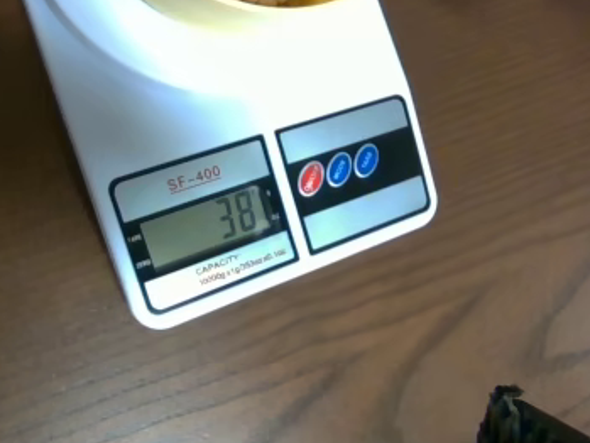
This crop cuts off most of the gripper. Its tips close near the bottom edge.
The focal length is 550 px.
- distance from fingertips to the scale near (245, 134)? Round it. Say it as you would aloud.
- six inches
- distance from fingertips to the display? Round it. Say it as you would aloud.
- five inches
